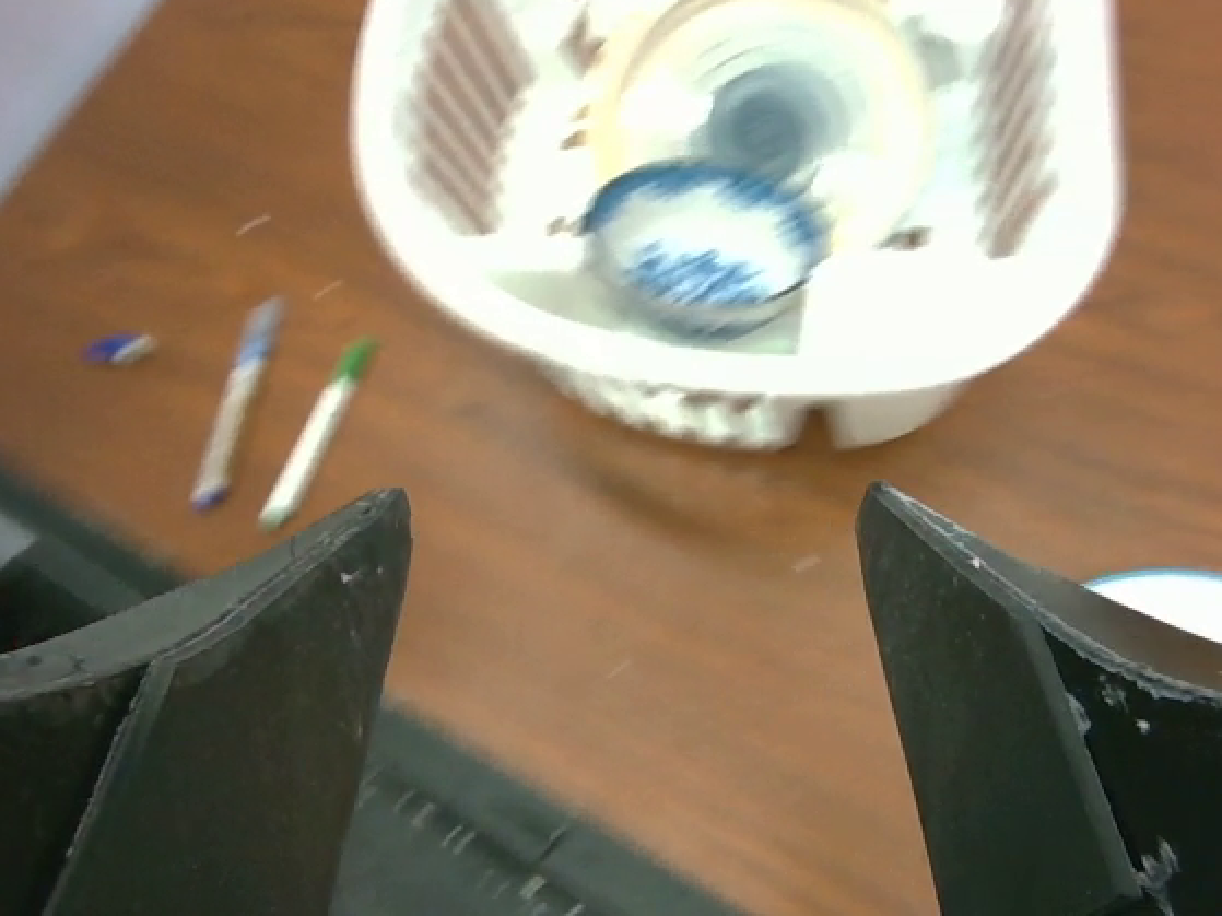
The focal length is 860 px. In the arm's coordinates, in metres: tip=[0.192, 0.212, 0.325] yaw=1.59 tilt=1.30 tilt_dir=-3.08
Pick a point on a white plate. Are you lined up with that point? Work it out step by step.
White plate: at (1214, 608)
Going straight down, the gripper lands at: (745, 692)
Offset right in the image ≈ 0.221 m
Offset up in the image ≈ 0.031 m
Image right, in the arm's axes = (cos(yaw), sin(yaw)) = (cos(1.59), sin(1.59)) = (-0.019, 1.000)
Image up, in the arm's axes = (-sin(yaw), cos(yaw)) = (-1.000, -0.019)
Move = offset right · image right + offset up · image up = 0.221 · (-0.019, 1.000) + 0.031 · (-1.000, -0.019) = (-0.035, 0.220) m
Target = tip + move = (0.192, 0.212) + (-0.035, 0.220) = (0.157, 0.432) m
Length of the move = √((-0.035)² + 0.220²) = 0.223 m
Lined up (within 0.02 m)? 0.223 ≥ 0.02, so no
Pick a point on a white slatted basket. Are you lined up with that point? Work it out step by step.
White slatted basket: at (1081, 195)
Going straight down, the gripper lands at: (745, 692)
Offset right in the image ≈ 0.144 m
Offset up in the image ≈ 0.157 m
Image right, in the arm's axes = (cos(yaw), sin(yaw)) = (cos(1.59), sin(1.59)) = (-0.019, 1.000)
Image up, in the arm's axes = (-sin(yaw), cos(yaw)) = (-1.000, -0.019)
Move = offset right · image right + offset up · image up = 0.144 · (-0.019, 1.000) + 0.157 · (-1.000, -0.019) = (-0.160, 0.141) m
Target = tip + move = (0.192, 0.212) + (-0.160, 0.141) = (0.032, 0.353) m
Length of the move = √((-0.160)² + 0.141²) = 0.213 m
Lined up (within 0.02 m)? 0.213 ≥ 0.02, so no
